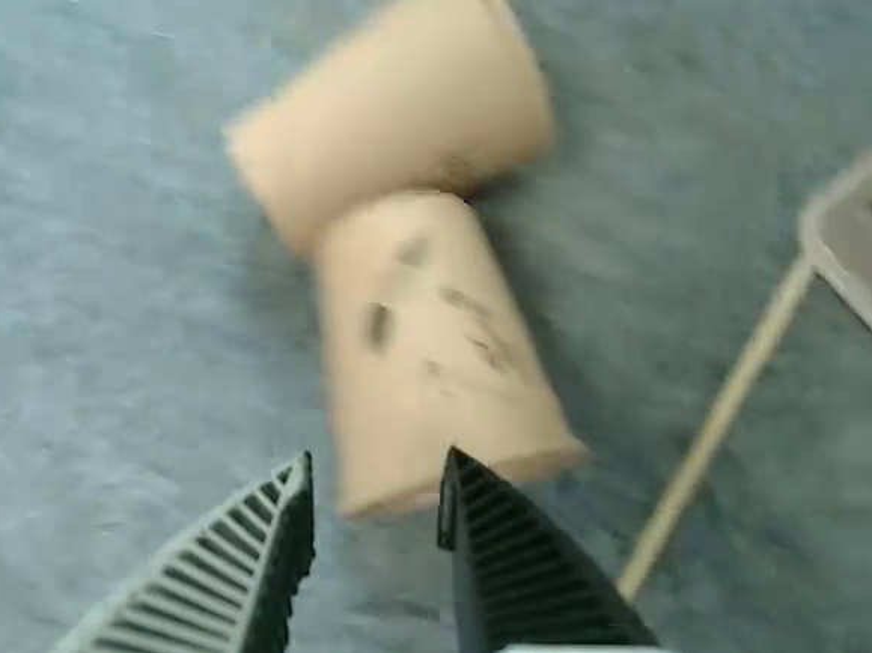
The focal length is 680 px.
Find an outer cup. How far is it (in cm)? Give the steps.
Location: (429, 98)
Endpoints: (250, 189), (527, 47)
Size in pixels = sqrt((527 - 250)**2 + (189 - 47)**2) = 311 px
Real size ~ 8.3 cm
Distance from the camera = focal length * real size / size in pixels = 680 * 8.3 / 311 = 18.1 cm
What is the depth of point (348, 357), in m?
0.19
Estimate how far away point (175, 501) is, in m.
0.22
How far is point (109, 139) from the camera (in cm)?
24.2
